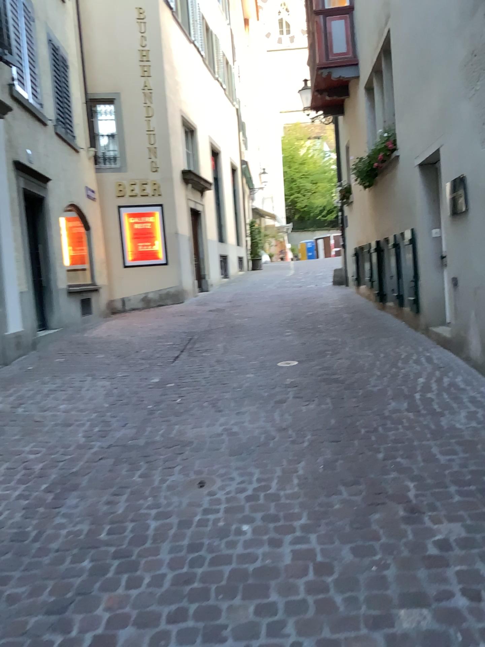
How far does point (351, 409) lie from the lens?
3.91 meters

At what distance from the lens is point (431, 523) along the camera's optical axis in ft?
7.62

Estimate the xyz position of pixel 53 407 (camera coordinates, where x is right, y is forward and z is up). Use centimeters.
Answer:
(-158, 448, -76)

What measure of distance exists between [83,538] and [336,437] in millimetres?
1647

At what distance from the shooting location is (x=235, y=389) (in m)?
4.75

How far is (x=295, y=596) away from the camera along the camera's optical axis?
1926 millimetres

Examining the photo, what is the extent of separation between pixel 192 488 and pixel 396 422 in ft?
4.84

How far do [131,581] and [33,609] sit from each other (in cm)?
37

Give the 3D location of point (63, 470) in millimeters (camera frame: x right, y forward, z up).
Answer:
(-1090, 3277, -939)

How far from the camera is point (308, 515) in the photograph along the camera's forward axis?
248 cm

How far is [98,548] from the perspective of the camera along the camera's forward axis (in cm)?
239

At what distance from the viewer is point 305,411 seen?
397cm

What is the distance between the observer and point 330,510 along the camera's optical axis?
2504 millimetres

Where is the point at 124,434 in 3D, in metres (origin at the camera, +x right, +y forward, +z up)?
(-0.84, 3.81, -0.84)

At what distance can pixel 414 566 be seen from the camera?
80.1 inches

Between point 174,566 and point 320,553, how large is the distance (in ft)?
1.97

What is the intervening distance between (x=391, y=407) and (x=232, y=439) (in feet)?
3.91
